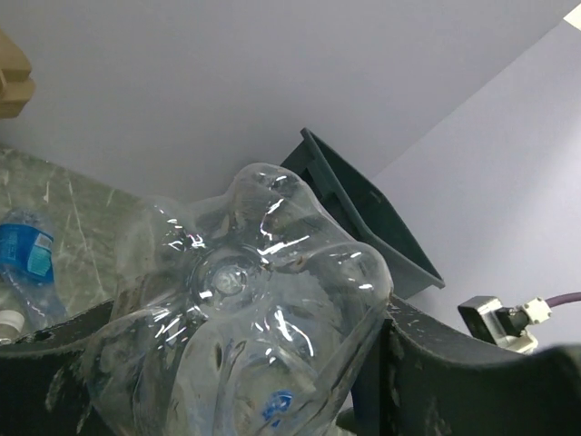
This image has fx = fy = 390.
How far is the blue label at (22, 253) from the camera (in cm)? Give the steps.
True size ≈ 5.9 cm
Edges: (22, 224), (22, 272)
Size in pixels = 272 − 224 = 48 px
Depth = focal length × true size / size in pixels = 390 × 5.9 / 48 = 47.9 cm
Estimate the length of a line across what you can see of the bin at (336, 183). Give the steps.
True size ≈ 33.5 cm
Edges: (301, 143), (427, 287)
Size in pixels = √((427 − 301)² + (287 − 143)²) = 191 px
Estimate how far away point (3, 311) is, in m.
0.426
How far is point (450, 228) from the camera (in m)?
0.860
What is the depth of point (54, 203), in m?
0.617
